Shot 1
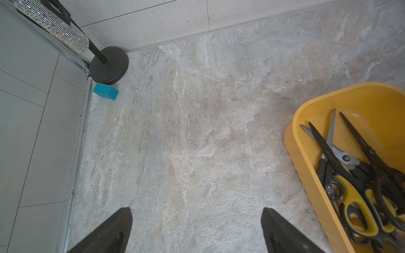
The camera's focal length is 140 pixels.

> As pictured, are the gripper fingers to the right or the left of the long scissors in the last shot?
left
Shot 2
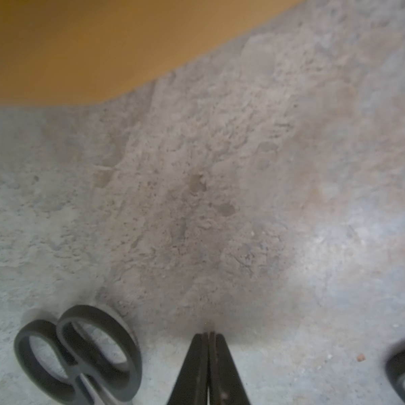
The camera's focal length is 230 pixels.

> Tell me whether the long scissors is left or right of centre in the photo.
left
